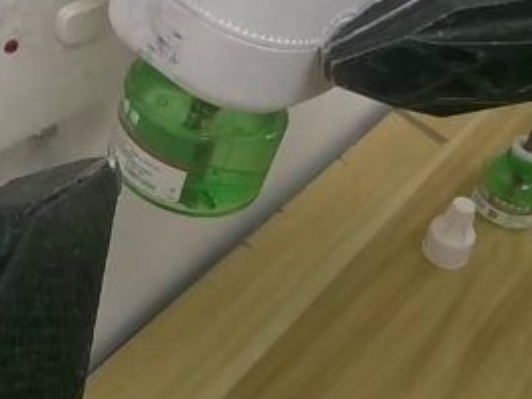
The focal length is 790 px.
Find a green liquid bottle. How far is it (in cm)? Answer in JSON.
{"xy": [196, 146], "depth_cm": 18.5}
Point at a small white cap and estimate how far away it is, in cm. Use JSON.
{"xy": [449, 234], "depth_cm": 44.7}
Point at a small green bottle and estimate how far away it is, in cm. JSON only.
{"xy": [513, 186], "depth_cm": 46.7}
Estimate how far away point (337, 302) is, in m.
0.428
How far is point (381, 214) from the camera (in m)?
0.483
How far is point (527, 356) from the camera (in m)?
0.420
